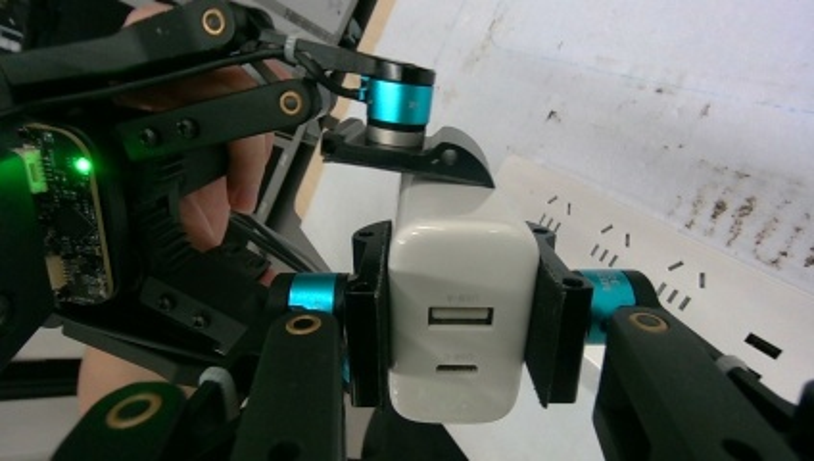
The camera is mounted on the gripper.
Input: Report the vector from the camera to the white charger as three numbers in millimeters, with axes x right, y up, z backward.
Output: 12, -5, -84
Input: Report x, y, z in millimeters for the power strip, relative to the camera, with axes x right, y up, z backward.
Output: 157, -38, -190
